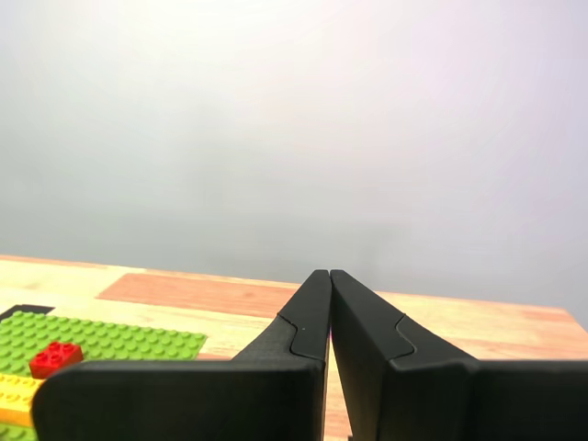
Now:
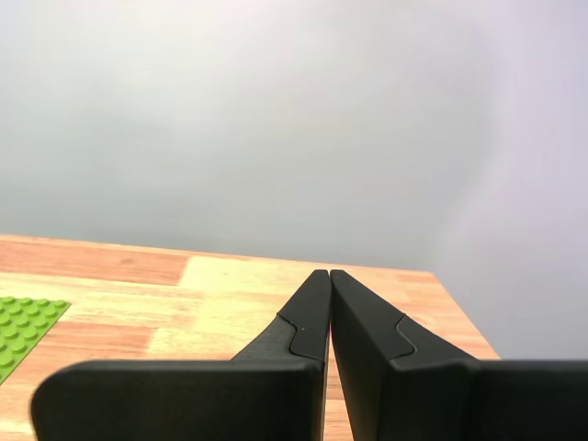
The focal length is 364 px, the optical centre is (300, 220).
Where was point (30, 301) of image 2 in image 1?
[176, 334]
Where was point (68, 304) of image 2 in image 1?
[205, 337]
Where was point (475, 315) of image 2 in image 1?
out of view
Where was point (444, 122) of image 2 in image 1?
[565, 132]
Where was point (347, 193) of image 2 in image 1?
[453, 214]
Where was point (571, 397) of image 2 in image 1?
on the gripper
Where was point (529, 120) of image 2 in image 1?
out of view
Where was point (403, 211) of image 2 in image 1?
[519, 232]
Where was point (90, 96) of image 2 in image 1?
[206, 138]
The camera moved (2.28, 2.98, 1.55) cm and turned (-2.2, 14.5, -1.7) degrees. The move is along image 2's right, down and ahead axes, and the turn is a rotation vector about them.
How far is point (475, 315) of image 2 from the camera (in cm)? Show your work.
Same point in image 1: out of view, so can't triangulate
Depth by eye ≈ 119.7 cm
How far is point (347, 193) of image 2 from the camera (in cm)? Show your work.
Same point in image 1: (453, 214)
Lens distortion: small
With the camera's turn undone = (453, 214) rotated by (2.2, -14.5, 1.7) degrees = (354, 204)
Parallax in y = 204 - 193 = 11 px
Pixels from centre = 204 - 220 = -16 px
Depth = (focal length · move down - pixels from centre · move ahead) / parallax = (364 · 2.98 - (-16) · 1.55) / 11 = (1084.72 - (-24.8)) / 11 = 1109.52 / 11 = 100.9 cm
